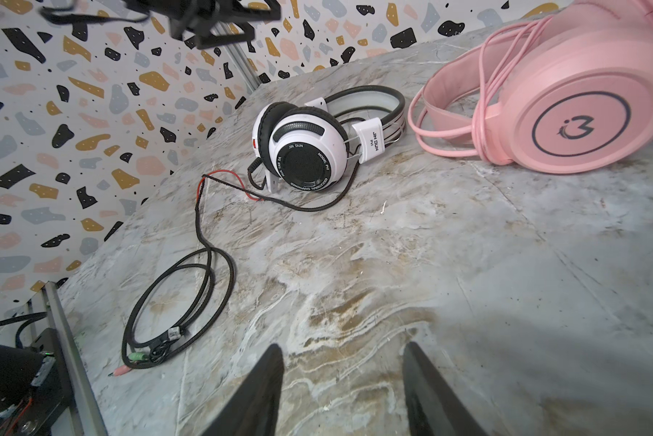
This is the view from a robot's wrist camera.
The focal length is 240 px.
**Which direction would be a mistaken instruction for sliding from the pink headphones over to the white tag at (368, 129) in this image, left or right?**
right

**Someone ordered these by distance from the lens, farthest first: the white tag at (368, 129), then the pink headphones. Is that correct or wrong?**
correct

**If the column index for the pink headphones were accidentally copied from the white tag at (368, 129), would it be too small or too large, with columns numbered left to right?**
too small

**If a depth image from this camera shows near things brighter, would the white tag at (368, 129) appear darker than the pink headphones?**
yes

